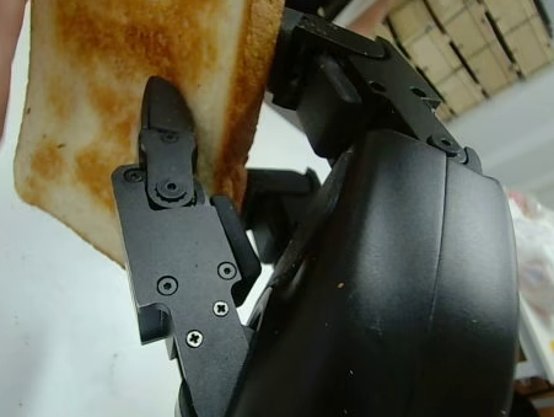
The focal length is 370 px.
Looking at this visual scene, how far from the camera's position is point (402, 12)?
2.60 meters

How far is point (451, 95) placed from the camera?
2.98 meters

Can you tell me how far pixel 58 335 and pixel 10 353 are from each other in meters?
0.02

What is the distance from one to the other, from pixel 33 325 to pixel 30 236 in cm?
4.9

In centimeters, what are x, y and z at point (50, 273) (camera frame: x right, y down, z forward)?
(-12.5, 3.6, 19.6)

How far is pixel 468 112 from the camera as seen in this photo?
3126 millimetres

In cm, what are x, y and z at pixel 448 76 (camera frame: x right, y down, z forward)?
(128.7, -98.7, 287.3)

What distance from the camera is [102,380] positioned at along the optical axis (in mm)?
191

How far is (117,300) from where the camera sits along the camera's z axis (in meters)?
0.22

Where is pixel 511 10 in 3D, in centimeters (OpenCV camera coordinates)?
(155.9, -131.7, 255.6)

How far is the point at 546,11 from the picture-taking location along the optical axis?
2.71 metres

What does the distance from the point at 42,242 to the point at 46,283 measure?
0.02 metres

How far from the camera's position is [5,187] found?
0.20 metres

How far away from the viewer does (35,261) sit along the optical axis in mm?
193

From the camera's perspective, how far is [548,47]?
8.882ft

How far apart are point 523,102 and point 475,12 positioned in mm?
891
